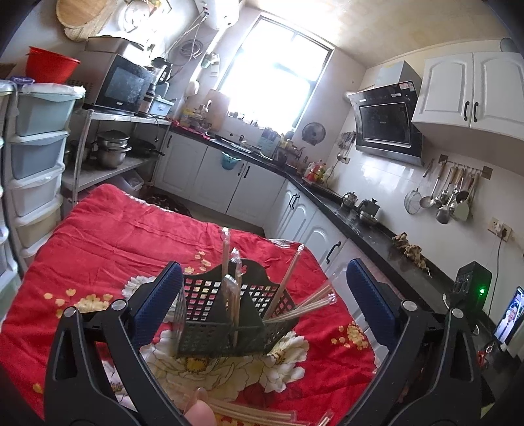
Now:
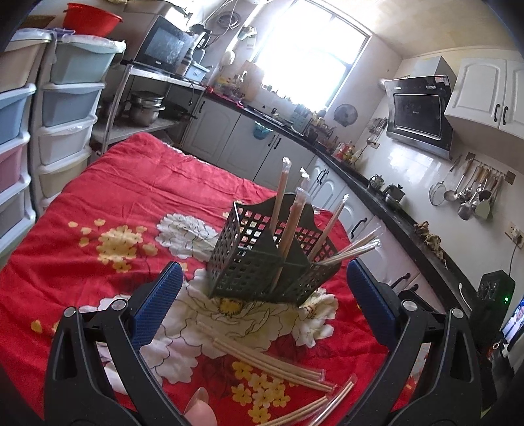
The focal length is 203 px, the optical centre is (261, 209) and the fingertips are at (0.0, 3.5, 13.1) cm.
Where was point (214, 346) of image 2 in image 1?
[184, 400]
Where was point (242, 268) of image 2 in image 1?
[198, 335]
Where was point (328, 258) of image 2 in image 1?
[286, 312]
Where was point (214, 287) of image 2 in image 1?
[178, 349]
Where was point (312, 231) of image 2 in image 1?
[269, 286]
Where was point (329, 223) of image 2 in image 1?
[288, 272]
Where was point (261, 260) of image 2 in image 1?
[213, 328]
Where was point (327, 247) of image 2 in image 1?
[285, 301]
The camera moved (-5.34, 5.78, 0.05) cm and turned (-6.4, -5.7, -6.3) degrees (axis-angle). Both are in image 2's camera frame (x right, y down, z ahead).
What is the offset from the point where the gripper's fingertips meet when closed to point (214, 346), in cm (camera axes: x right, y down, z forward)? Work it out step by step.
Match in image 1: (184, 400)
Lens distortion: too large to triangulate
Estimated depth ~ 19.7 cm
Right of the camera ~ -5.7 cm
Down from the camera ~ 16.5 cm
Offset = (right, down, depth) - fingertips = (-5.7, 16.5, 19.7) - (0.0, 3.5, 13.1) = (-5.7, 13.0, 6.6) cm
Between the fingers? no
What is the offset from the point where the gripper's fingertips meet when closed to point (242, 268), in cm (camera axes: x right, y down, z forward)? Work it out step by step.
Match in image 1: (198, 335)
Lens distortion: too large to triangulate
Estimated depth ~ 24.3 cm
Right of the camera ~ -2.3 cm
Down from the camera ~ 7.4 cm
Offset = (right, down, depth) - fingertips = (-2.3, 7.4, 24.3) - (0.0, 3.5, 13.1) = (-2.3, 3.9, 11.2) cm
Between the fingers? no
